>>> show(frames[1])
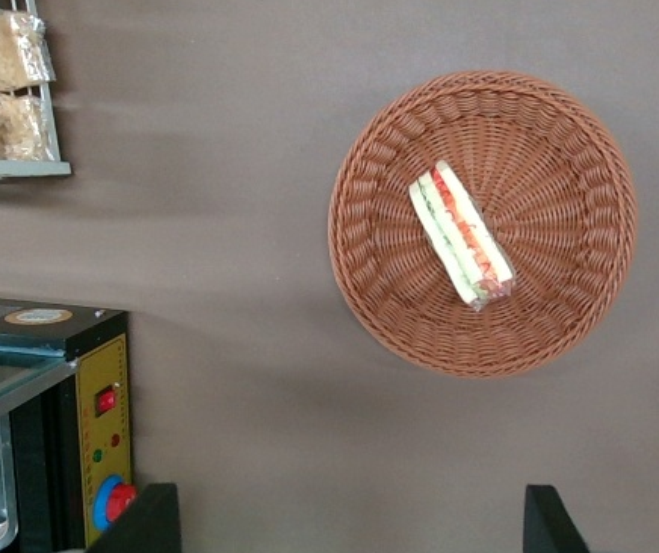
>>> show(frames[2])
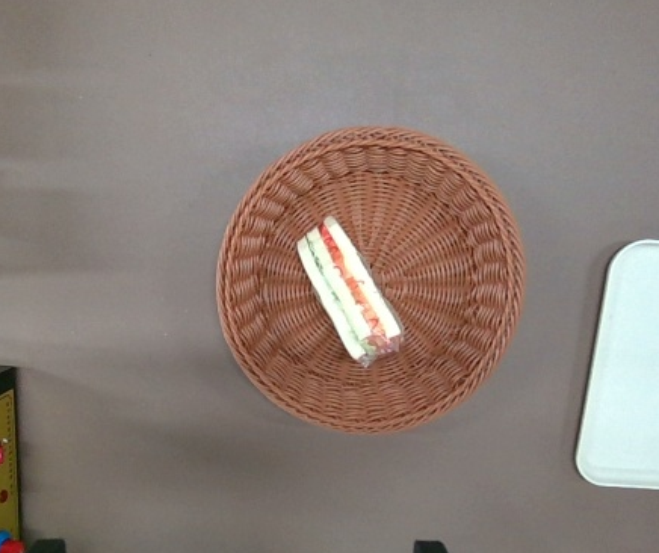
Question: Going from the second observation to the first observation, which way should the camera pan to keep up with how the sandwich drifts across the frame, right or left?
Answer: right

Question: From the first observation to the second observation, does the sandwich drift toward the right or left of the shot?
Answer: left

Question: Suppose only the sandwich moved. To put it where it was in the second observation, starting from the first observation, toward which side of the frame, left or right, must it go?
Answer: left

